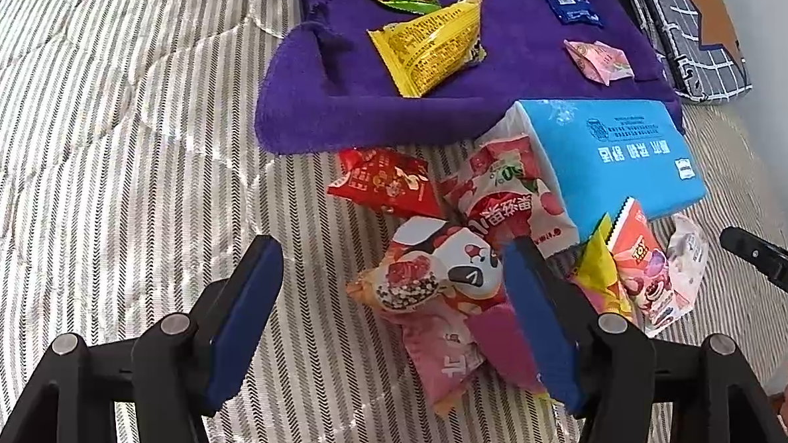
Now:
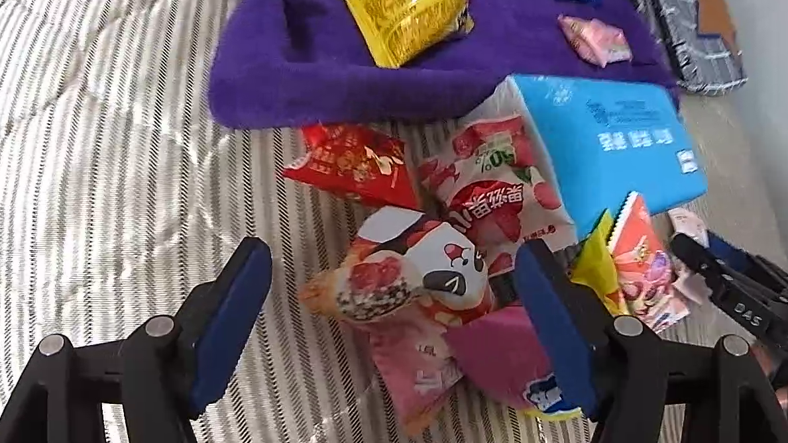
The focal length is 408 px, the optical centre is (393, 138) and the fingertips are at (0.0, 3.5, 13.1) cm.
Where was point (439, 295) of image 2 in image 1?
[461, 286]
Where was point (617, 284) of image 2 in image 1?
[617, 279]
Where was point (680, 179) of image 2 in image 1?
[678, 185]
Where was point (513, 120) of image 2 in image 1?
[521, 139]
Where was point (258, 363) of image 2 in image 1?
[306, 355]
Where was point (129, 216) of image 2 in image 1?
[187, 231]
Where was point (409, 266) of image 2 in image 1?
[436, 263]
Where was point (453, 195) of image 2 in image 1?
[472, 206]
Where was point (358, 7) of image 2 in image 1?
[382, 43]
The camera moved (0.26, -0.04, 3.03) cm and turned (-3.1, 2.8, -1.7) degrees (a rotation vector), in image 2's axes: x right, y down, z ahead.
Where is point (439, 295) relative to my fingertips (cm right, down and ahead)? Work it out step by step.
In image 1: (461, 286)
Lens distortion: small
Corrected for the turn = (461, 286) rotated by (3.1, -2.8, 1.7) degrees = (436, 262)
Parallax in y = 262 − 295 = -33 px
Pixels from centre = 262 − 138 = 124 px
Depth = (focal length × move down − pixels from centre × move ahead) / parallax = (408 × (-0.04) − 124 × 3.03) / (-33) = (-16.32 − 375.72) / (-33) = -392.04 / (-33) = 11.9 cm
Right of the camera ≈ 1.4 cm
Down from the camera ≈ 4.8 cm
From the fingertips = (right, down, depth) − fingertips = (1.4, 4.8, 11.9) − (0.0, 3.5, 13.1) = (1.4, 1.3, -1.2) cm
If I closed now, would that point be between the fingertips? yes
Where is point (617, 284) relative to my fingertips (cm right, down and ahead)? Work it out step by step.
In image 1: (617, 279)
Lens distortion: large, but it mostly cancels out here
Corrected for the turn = (617, 279) rotated by (3.1, -2.8, 1.7) degrees = (584, 258)
Parallax in x = 584 − 617 = -33 px
Pixels from centre = 584 − 393 = 191 px
Depth = (focal length × move right − pixels from centre × move ahead) / parallax = (408 × 0.26 − 191 × 3.03) / (-33) = (106.08 − 578.73) / (-33) = -472.65 / (-33) = 14.3 cm
Right of the camera ≈ 9.3 cm
Down from the camera ≈ 6.0 cm
From the fingertips = (right, down, depth) − fingertips = (9.3, 6.0, 14.3) − (0.0, 3.5, 13.1) = (9.3, 2.5, 1.2) cm
If I closed now, would that point be between the fingertips? no
